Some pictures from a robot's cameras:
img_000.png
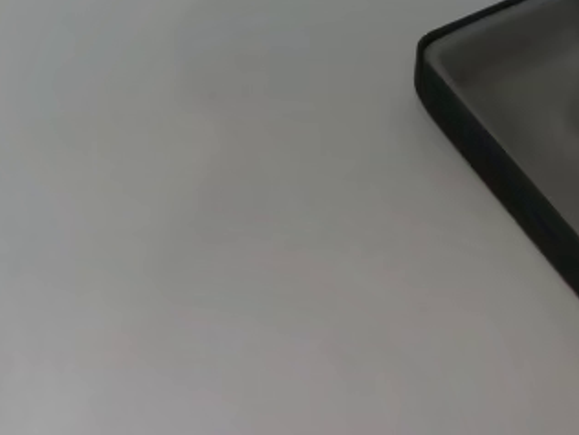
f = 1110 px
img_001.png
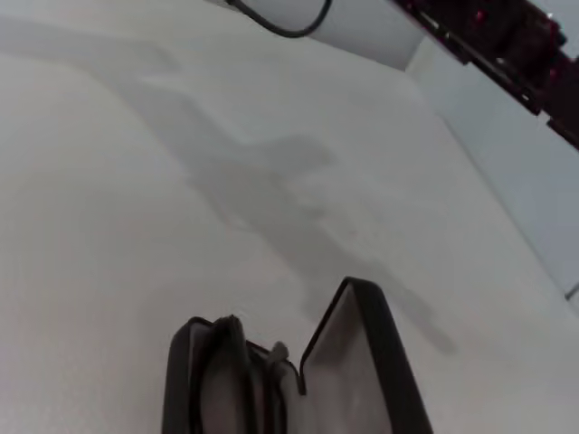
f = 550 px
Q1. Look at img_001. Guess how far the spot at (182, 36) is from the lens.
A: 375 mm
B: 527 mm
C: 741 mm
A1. B

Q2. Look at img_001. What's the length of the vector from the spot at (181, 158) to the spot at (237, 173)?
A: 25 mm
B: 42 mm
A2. B

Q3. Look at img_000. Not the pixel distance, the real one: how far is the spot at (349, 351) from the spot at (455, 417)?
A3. 28 mm

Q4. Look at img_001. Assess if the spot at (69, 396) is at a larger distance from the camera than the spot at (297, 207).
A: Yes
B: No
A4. B

